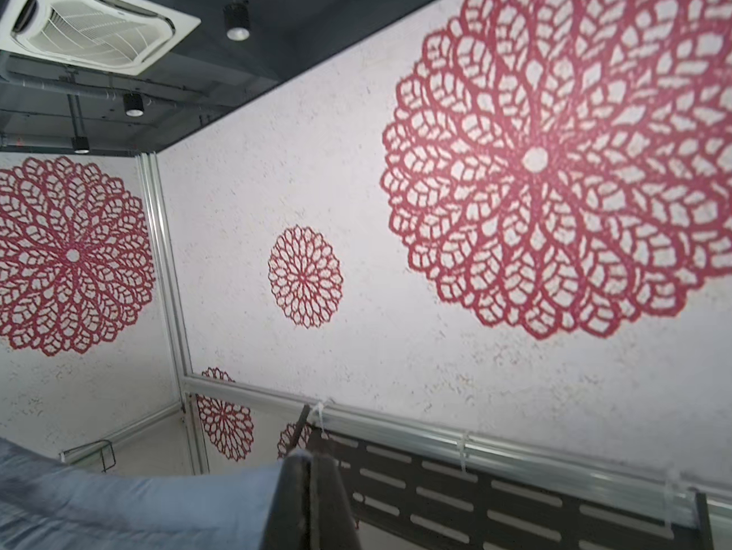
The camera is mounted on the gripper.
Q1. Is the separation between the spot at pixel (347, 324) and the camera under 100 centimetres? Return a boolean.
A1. True

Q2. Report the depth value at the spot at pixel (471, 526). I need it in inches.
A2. The spot at pixel (471, 526) sits about 19.1 inches away.

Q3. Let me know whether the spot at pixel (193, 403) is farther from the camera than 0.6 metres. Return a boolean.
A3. True

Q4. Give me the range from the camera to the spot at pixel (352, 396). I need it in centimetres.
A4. It's roughly 64.7 centimetres from the lens.

